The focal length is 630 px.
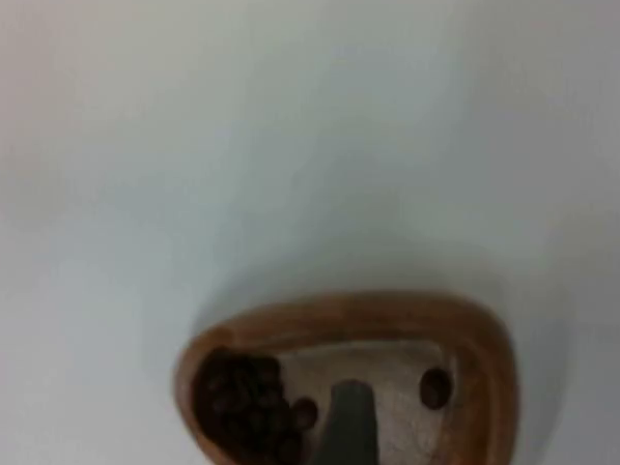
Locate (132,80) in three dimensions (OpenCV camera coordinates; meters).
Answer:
(-0.057, -0.049, 0.205)

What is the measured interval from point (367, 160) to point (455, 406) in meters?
0.079

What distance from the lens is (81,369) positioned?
0.207 metres

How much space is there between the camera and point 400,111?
19.6 centimetres

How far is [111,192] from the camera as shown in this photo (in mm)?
206

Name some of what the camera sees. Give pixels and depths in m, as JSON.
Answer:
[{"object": "cup", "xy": [347, 396], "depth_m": 0.111}]

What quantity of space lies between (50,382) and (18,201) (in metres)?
0.060

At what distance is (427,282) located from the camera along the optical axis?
0.195m

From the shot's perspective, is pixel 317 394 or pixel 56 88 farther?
pixel 56 88

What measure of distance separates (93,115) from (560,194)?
0.148m

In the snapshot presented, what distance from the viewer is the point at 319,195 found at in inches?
7.81

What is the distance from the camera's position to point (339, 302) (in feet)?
0.631

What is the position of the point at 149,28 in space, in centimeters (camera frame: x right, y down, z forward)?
(-5.1, -6.5, 20.4)

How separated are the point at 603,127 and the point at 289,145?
0.094 m

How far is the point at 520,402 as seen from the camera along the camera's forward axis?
19.1cm

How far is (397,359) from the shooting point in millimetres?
185
